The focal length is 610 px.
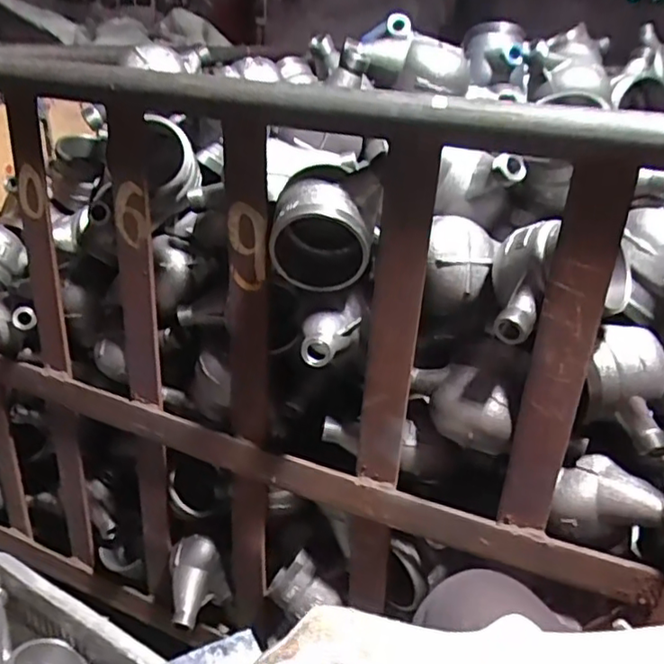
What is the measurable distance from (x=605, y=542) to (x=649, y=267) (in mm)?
229

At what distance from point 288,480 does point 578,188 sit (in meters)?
0.371

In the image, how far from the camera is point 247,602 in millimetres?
745

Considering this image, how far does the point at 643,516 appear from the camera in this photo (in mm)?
478

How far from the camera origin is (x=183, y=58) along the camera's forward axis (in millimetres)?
684

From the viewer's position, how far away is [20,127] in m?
0.581

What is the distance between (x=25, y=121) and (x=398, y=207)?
0.370 metres

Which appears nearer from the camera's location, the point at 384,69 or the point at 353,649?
the point at 353,649

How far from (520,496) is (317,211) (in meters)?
0.287

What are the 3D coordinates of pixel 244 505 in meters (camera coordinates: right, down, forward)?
(-0.096, 0.191, 0.673)

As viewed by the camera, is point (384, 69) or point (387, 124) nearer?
point (387, 124)

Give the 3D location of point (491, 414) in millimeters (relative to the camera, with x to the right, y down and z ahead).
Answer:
(127, 66, 487)

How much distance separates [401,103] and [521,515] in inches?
13.56

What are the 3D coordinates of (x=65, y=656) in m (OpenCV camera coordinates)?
(-0.284, 0.345, 0.651)

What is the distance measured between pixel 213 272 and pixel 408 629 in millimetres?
417

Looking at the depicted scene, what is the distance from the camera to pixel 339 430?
57.6 centimetres

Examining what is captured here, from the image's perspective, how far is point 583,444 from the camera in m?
0.502

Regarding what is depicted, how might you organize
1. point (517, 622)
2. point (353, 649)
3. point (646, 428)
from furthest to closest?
point (646, 428), point (517, 622), point (353, 649)

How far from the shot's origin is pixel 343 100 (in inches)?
16.74

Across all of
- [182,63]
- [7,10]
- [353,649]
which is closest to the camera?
[353,649]

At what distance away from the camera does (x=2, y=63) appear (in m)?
0.543

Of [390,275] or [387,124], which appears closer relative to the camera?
[387,124]

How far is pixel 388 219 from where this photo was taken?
482 mm
